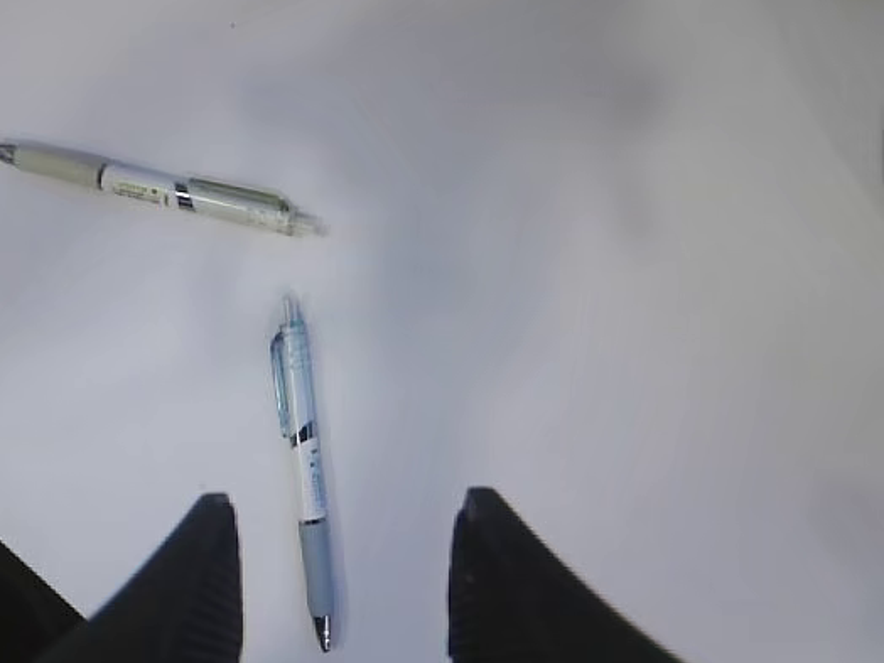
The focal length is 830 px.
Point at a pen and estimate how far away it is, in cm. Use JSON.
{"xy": [289, 355], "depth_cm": 35.1}
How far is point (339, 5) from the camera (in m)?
0.361
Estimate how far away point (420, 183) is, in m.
0.356
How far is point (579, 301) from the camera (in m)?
0.350
